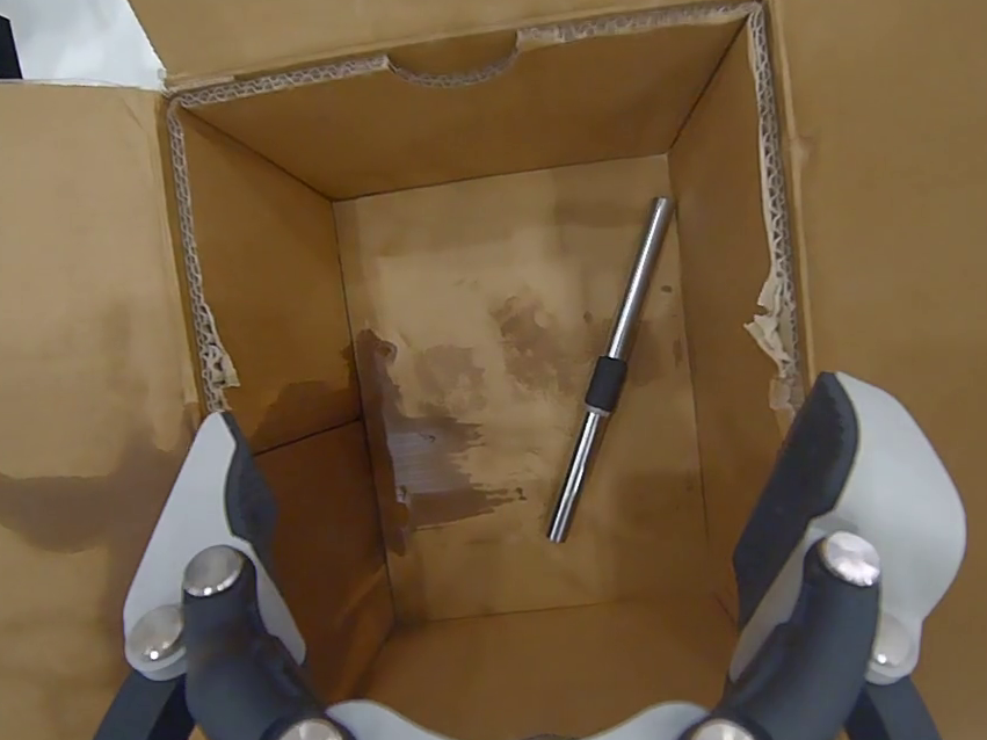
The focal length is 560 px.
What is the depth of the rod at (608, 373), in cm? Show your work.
True size ≈ 22.6 cm
Endpoints: (555, 542), (665, 197)
Apparent size = √((665 - 555)² + (542 - 197)²) = 362 px
Distance from the camera = focal length × true size / apparent size = 560 × 22.6 / 362 = 35.0 cm
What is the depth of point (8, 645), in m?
0.186
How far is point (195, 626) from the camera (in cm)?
7.6
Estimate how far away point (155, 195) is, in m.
0.210
